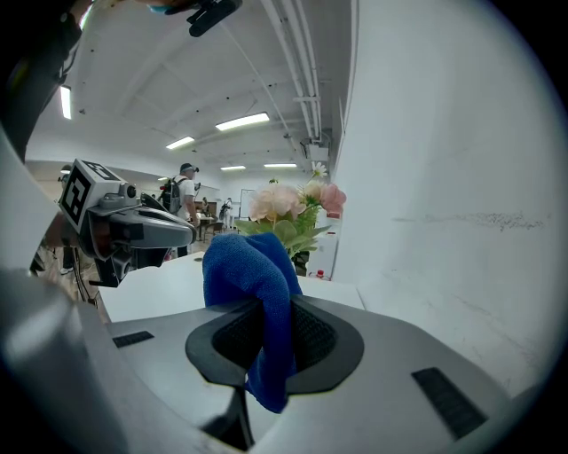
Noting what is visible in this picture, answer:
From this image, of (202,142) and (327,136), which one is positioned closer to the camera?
(327,136)

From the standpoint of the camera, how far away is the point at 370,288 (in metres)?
0.41

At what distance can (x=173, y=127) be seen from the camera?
2.81 metres

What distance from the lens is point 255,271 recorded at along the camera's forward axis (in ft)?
0.26

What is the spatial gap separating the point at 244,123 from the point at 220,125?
0.52 meters

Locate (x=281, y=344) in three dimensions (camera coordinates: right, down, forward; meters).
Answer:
(-0.001, 0.080, 0.073)

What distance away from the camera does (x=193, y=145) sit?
3.76m

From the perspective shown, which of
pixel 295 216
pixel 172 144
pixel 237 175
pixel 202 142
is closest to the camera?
pixel 295 216

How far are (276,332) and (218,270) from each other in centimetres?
5.4

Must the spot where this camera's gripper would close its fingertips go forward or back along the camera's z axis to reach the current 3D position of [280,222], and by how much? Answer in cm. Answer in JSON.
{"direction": "forward", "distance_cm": 6.7}

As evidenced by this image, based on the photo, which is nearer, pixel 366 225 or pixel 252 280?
pixel 252 280

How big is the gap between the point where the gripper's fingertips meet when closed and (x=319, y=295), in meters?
0.45

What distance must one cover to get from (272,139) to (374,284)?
4.16 meters

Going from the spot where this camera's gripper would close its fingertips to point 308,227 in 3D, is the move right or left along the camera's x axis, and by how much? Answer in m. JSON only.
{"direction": "right", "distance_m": 0.043}

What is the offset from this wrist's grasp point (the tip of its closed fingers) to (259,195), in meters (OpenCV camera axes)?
(-0.025, -0.093, 0.071)

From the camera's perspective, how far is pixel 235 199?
15.242 feet

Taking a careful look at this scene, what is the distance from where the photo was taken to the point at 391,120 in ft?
1.01

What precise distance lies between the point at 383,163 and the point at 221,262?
596mm

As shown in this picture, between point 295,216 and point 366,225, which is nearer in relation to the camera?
point 295,216

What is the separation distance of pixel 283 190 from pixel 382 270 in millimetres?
400

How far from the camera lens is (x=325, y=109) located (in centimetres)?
226.1

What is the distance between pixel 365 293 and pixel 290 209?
0.49m

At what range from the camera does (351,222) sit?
902 millimetres

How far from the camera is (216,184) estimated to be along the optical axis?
195.99 inches

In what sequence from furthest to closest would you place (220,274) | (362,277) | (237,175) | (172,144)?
(237,175)
(172,144)
(362,277)
(220,274)

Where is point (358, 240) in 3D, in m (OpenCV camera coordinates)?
(0.408, 0.082, 0.669)

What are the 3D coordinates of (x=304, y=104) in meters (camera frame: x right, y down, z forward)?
(0.323, -1.805, 1.593)
